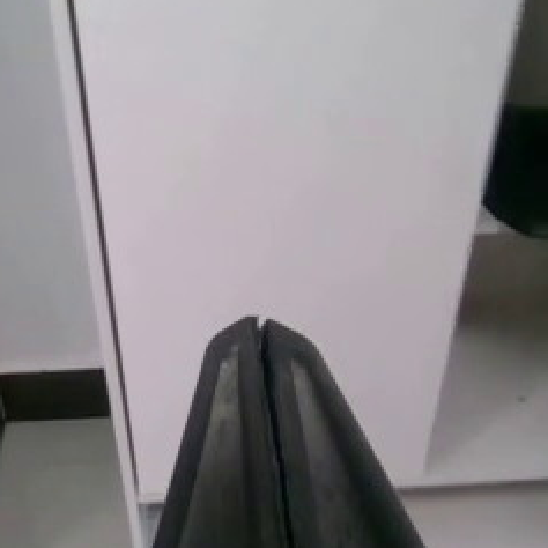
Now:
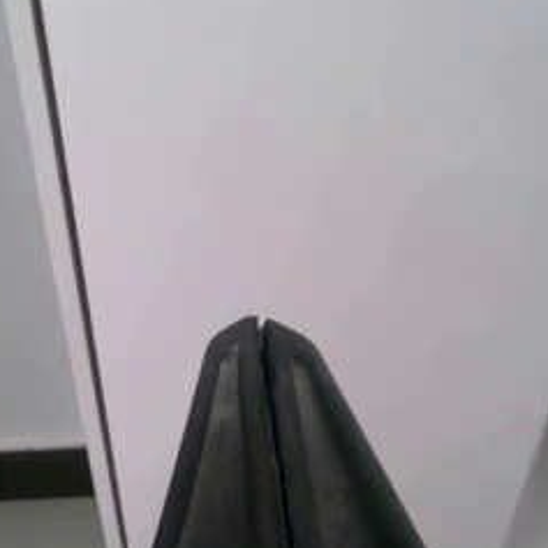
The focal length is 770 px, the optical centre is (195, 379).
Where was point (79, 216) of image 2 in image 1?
[91, 112]
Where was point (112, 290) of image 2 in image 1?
[115, 174]
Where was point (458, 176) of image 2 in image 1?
[374, 81]
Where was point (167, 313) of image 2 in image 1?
[158, 194]
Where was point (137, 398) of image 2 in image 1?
[135, 268]
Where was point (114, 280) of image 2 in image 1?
[117, 166]
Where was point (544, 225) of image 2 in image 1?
[443, 120]
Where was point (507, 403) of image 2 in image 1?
[428, 275]
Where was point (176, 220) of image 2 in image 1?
[164, 116]
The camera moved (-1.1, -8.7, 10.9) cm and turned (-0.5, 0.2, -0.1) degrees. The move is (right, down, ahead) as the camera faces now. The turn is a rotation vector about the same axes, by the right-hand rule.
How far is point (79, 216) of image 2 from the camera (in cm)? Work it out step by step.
Same point in image 1: (91, 112)
Lens distortion: small
Without the rotation = (91, 112) rotated by (0.5, -0.2, 0.1) degrees = (88, 104)
Parallax in y = 104 − 216 = -112 px
Pixels from centre = 104 − 379 = -275 px
Depth = (focal length × move down − pixels from centre × move ahead) ÷ parallax = (770 × (-8.7) − (-275) × 10.9) ÷ (-112) = (-6699 − (-2997.5)) ÷ (-112) = -3701.5 ÷ (-112) = 33.0 cm
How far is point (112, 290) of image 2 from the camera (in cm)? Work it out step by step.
Same point in image 1: (115, 174)
Lens distortion: small
Without the rotation = (115, 174) rotated by (0.5, -0.2, 0.1) degrees = (112, 167)
Parallax in y = 167 − 290 = -123 px
Pixels from centre = 167 − 379 = -212 px
Depth = (focal length × move down − pixels from centre × move ahead) ÷ parallax = (770 × (-8.7) − (-212) × 10.9) ÷ (-123) = (-6699 − (-2310.8)) ÷ (-123) = -4388.2 ÷ (-123) = 35.7 cm
